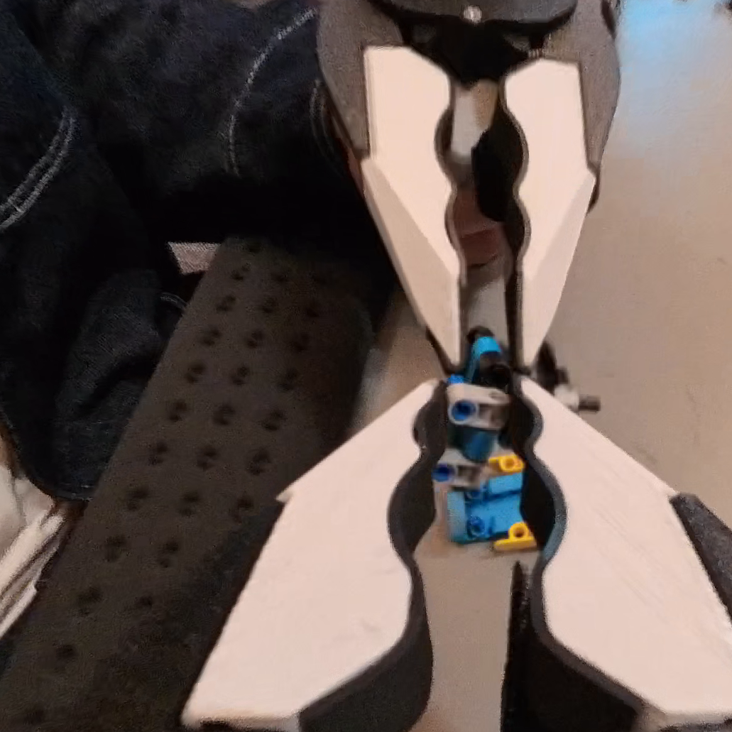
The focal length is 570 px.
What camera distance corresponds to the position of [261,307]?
1.025 ft

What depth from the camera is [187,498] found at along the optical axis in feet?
0.843

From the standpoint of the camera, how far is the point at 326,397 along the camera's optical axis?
27.5cm

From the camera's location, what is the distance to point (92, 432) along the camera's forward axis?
361mm

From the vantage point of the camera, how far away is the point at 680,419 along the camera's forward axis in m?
0.228

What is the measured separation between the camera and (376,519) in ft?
0.291

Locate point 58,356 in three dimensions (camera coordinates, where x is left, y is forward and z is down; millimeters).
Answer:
(158, 355, -1)

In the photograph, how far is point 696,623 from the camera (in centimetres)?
6.2

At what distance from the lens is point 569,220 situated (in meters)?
0.161

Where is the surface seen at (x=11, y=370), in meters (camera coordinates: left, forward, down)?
(0.163, 0.320, 0.007)

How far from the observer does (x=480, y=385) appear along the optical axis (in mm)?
144
